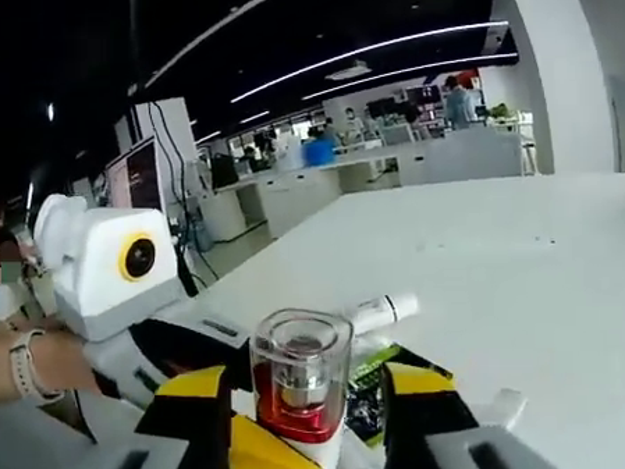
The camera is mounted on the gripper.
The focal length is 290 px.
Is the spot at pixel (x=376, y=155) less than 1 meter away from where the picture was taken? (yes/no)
No.
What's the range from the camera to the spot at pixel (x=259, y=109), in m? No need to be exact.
5.2 meters.
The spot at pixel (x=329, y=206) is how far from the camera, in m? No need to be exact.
1.1 meters.
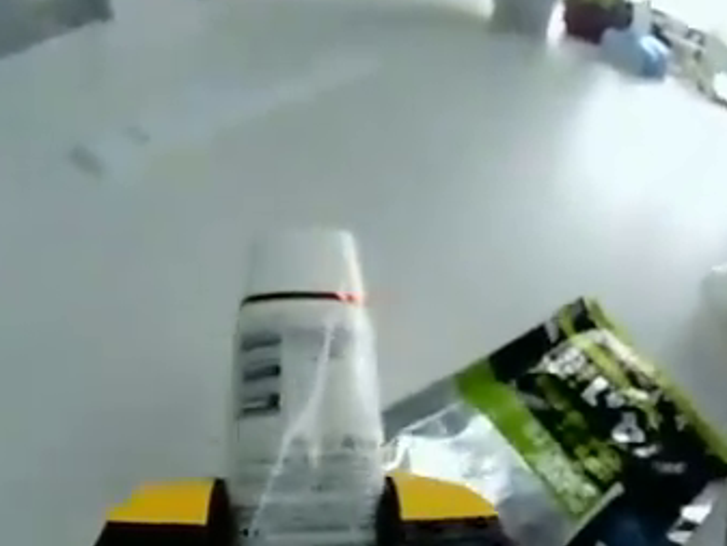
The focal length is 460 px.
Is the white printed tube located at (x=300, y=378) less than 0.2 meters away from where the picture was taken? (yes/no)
Yes.
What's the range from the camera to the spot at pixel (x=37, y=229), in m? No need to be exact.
0.2 meters.
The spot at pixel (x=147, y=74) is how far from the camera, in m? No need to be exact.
0.4 meters.
